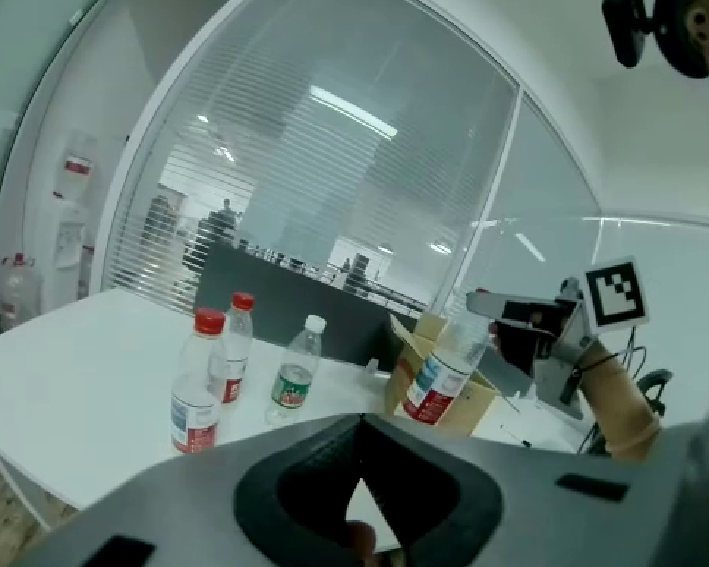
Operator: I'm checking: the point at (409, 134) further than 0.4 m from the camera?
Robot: Yes
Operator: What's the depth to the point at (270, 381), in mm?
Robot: Approx. 492 mm
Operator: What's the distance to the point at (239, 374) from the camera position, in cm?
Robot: Approx. 32.6 cm
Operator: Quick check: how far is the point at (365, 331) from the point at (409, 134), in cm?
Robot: Approx. 75.6 cm
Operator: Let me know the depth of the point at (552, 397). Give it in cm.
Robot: Approx. 16.0 cm
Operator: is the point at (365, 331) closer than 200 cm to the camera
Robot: Yes
